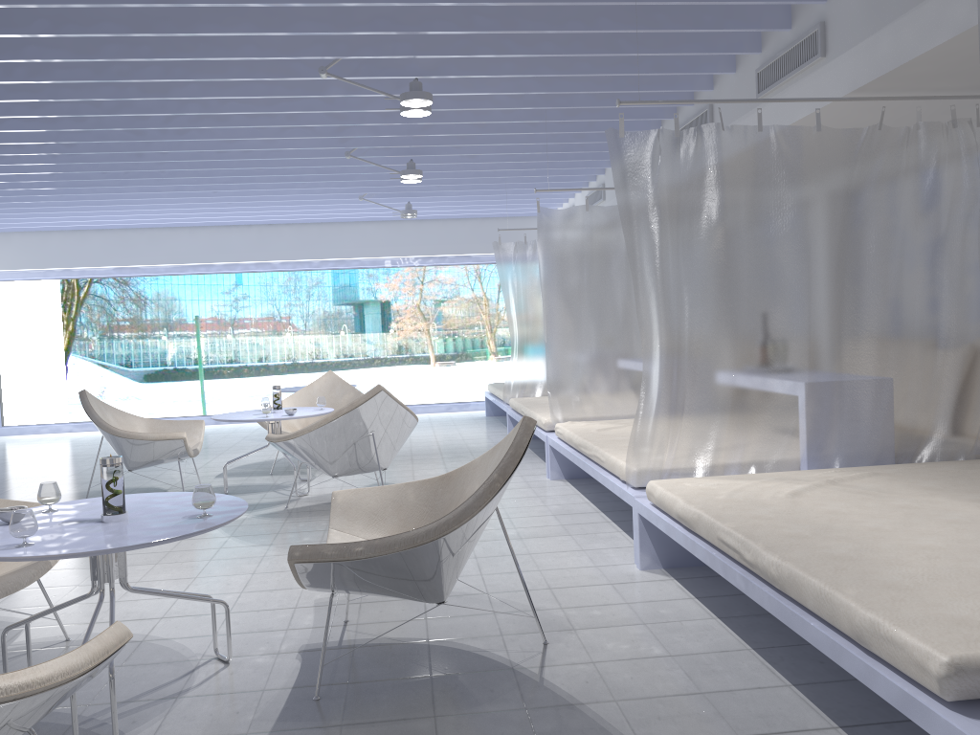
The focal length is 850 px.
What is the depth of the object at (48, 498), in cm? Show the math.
Edge pixels: (51, 481), (51, 512)
Real size: about 9.6 cm
Size in pixels = 512 - 481 = 31 px
Depth = focal length * real size / size in pixels = 850 * 9.6 / 31 = 263.2 cm
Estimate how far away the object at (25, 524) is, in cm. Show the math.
Edge pixels: (24, 507), (24, 546)
Real size: about 10.1 cm
Size in pixels = 546 - 507 = 39 px
Depth = focal length * real size / size in pixels = 850 * 10.1 / 39 = 220.1 cm
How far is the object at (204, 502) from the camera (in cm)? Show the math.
Edge pixels: (204, 484), (204, 517)
Real size: about 9.5 cm
Size in pixels = 517 - 484 = 33 px
Depth = focal length * real size / size in pixels = 850 * 9.5 / 33 = 244.7 cm
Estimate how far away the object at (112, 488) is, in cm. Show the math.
Edge pixels: (110, 455), (114, 521)
Real size: about 19.2 cm
Size in pixels = sqrt((114 - 110)^2 + (521 - 455)^2) = 66 px
Depth = focal length * real size / size in pixels = 850 * 19.2 / 66 = 247.3 cm
